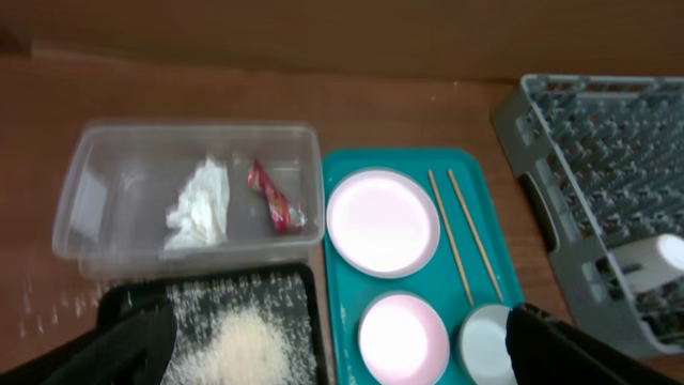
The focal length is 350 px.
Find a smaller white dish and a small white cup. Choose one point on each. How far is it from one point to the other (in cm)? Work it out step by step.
Smaller white dish: pixel (402, 330), depth ≈ 48.3 cm
Small white cup: pixel (654, 252), depth ≈ 50.3 cm
Gap in the image plane ≈ 38.8 cm
Depth gap = 50.3 − 48.3 = 2.0 cm
Total distance = √(gap in the image plane² + depth gap²) = √(38.8² + 2.0²) = 38.9 cm
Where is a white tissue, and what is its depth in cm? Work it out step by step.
Location: (196, 217)
Edge pixels: (178, 203), (226, 206)
Span in pixels = √((226 − 178)² + (206 − 203)²) = 48 px
Physical span ≈ 6.8 cm
Depth = focal length × physical span / span in pixels = 350 × 6.8 / 48 = 49.6 cm
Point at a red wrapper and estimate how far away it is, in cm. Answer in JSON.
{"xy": [289, 217], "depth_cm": 51.3}
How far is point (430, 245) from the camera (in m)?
0.555
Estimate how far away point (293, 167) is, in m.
0.586
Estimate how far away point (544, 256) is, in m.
0.600
